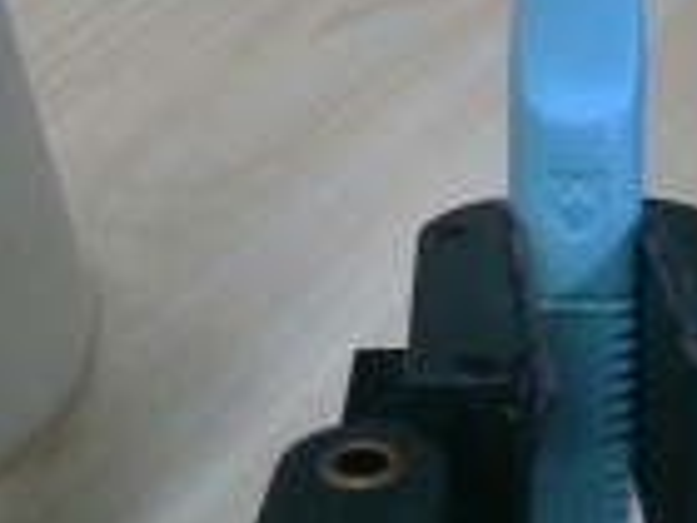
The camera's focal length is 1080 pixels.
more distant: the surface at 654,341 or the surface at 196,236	the surface at 196,236
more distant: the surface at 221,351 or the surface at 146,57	the surface at 146,57
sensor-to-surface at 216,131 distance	27.5 cm
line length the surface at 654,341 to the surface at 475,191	17.9 cm
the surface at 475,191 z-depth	26.6 cm
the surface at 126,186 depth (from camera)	26.6 cm
